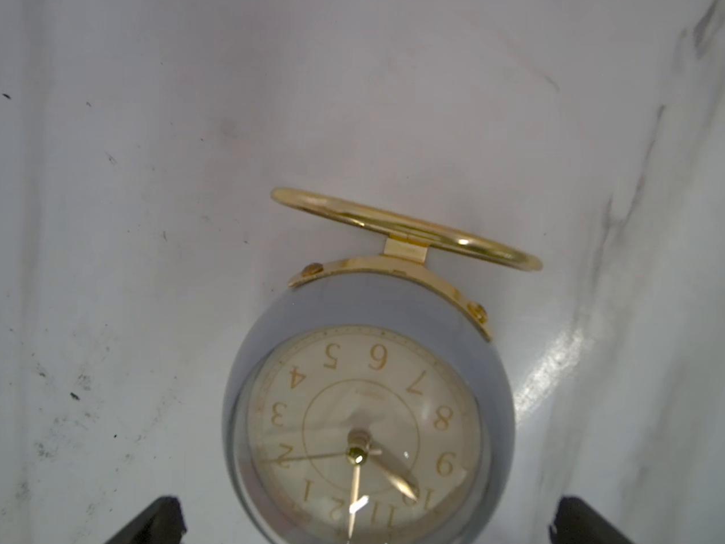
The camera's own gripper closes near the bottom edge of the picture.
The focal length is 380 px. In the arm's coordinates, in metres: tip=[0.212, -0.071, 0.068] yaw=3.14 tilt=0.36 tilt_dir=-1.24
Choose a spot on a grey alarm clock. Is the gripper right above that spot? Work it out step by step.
Grey alarm clock: pixel (364, 428)
Going straight down, the gripper lands at: (374, 492)
Offset right in the image ≈ -0.003 m
Offset up in the image ≈ 0.018 m
Image right, in the arm's axes = (cos(yaw), sin(yaw)) = (cos(3.14), sin(3.14)) = (-1.000, 0.002)
Image up, in the arm's axes = (-sin(yaw), cos(yaw)) = (-0.002, -1.000)
Move = offset right × image right + offset up × image up = -0.003 × (-1.000, 0.002) + 0.018 × (-0.002, -1.000) = (0.003, -0.018) m
Target = tip + move = (0.212, -0.071) + (0.003, -0.018) = (0.215, -0.089) m
Distance to move = √(0.003² + (-0.018)²) = 0.018 m
Lined up (within 0.02 m)? 0.018 < 0.02, so yes
